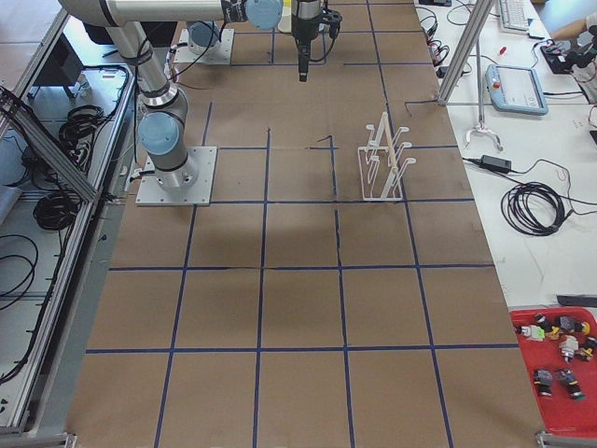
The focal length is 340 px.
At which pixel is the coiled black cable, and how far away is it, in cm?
(532, 209), 121.5 cm
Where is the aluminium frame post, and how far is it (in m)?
(478, 18), 1.098 m
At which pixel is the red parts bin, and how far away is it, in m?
(559, 343), 1.002 m
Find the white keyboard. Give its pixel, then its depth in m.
(515, 19), 1.765 m
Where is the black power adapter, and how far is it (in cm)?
(491, 161), 132.4 cm
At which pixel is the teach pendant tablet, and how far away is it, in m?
(513, 90), 1.517 m
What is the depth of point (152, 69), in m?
0.983
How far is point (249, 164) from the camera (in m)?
1.257
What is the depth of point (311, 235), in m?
1.115
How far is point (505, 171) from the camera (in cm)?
131.9
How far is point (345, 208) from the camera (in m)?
1.164
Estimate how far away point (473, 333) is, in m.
0.956
